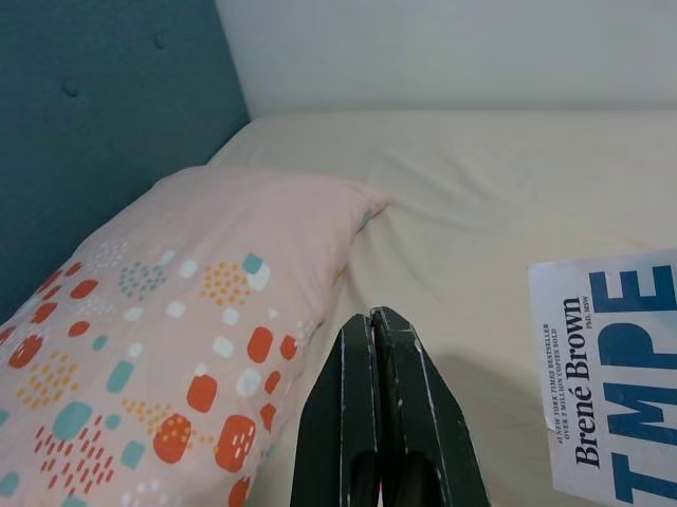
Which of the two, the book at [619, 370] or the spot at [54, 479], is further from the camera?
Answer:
The spot at [54, 479].
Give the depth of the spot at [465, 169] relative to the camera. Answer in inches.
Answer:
29.5 inches.
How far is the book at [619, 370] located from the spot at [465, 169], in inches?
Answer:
22.4 inches.
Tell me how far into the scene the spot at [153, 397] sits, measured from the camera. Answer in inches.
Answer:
14.8 inches.
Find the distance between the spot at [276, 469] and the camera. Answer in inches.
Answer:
17.0 inches.
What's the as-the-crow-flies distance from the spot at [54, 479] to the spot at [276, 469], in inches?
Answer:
7.5 inches.
